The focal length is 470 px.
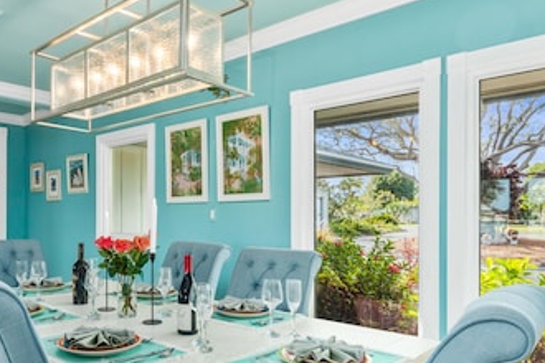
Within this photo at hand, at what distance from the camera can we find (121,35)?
2.01 meters

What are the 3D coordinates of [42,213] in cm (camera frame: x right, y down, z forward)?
(-274, 38, 519)

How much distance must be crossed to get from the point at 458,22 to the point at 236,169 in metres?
1.61

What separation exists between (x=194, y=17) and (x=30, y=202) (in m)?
4.45

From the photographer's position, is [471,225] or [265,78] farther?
[265,78]

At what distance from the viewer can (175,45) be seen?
6.11ft

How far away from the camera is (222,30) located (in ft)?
6.76

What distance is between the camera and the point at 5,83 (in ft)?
14.1

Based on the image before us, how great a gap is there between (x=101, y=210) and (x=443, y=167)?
327 cm

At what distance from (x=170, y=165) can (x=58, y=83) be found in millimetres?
1633

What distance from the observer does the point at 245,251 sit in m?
2.72

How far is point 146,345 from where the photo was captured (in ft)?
5.22

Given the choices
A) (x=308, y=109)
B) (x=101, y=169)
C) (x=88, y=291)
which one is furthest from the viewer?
(x=101, y=169)

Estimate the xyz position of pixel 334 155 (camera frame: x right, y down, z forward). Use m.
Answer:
(0.37, -0.15, 3.09)

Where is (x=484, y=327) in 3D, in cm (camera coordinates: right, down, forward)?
(36, 26, 86)

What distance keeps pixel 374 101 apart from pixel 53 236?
3.89m

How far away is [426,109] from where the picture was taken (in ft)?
8.73

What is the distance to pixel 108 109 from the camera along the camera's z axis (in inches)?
98.4

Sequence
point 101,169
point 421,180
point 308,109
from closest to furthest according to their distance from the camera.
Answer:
point 421,180 → point 308,109 → point 101,169

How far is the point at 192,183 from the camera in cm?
372

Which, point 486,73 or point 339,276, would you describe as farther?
point 339,276

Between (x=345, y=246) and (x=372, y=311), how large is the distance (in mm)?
418

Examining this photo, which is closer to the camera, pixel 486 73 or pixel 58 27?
pixel 486 73
